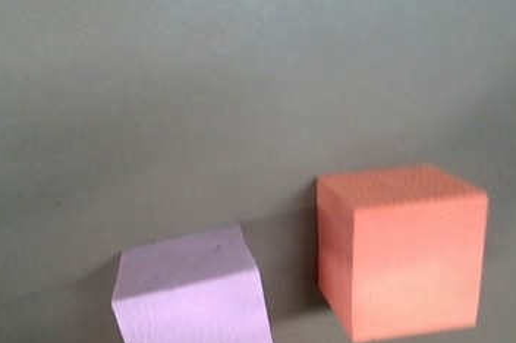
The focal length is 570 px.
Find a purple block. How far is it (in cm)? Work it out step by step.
Position in the image: (188, 299)
Edge pixels: (125, 339), (264, 306)
Apparent span = sqrt((264 - 125)**2 + (339 - 306)**2) = 143 px
True span ~ 5.9 cm
Depth = focal length * true span / apparent span = 570 * 5.9 / 143 = 23.5 cm
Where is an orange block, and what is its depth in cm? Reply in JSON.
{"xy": [403, 229], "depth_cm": 23.9}
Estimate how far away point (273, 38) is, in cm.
26.0
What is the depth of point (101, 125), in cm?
26.3
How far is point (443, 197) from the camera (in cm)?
24.0
